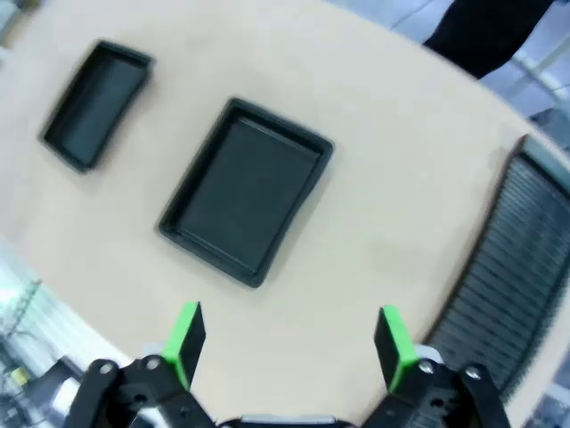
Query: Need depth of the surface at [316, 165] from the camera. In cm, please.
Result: Around 36.7 centimetres
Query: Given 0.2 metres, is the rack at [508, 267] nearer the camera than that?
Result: No
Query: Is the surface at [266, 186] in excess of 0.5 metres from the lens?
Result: No
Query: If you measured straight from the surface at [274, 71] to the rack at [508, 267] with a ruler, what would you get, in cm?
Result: Around 39.9 centimetres
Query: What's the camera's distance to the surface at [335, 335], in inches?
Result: Around 14.2 inches
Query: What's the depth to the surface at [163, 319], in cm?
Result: Around 37.4 centimetres
